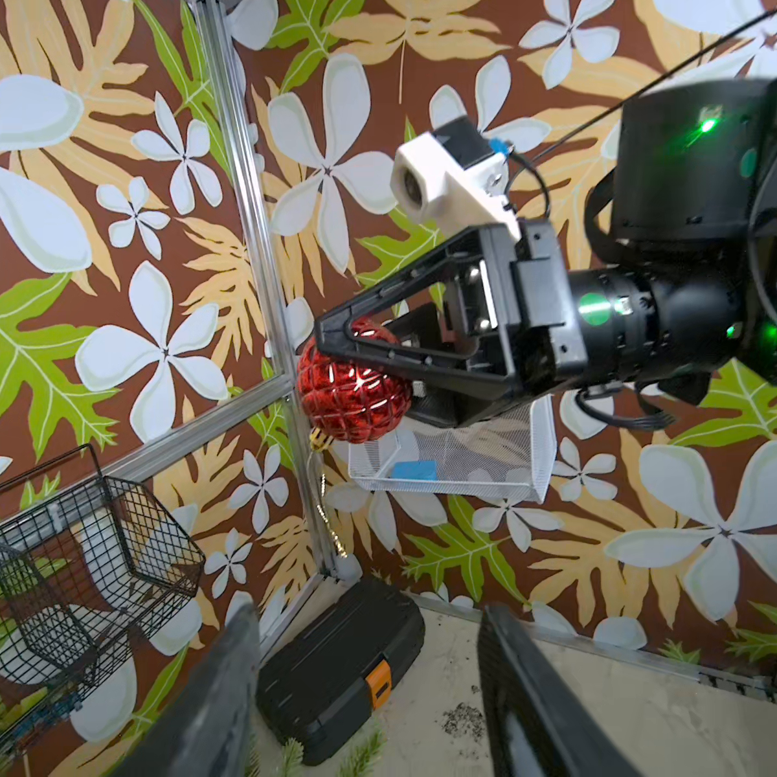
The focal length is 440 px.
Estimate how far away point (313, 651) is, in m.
0.64
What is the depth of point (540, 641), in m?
0.67
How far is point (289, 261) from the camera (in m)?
0.75
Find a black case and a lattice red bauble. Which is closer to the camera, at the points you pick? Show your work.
Black case: pixel (316, 694), depth ≈ 57.4 cm
Lattice red bauble: pixel (355, 400), depth ≈ 18.3 cm
Compare the depths: 18.3 < 57.4
Answer: lattice red bauble
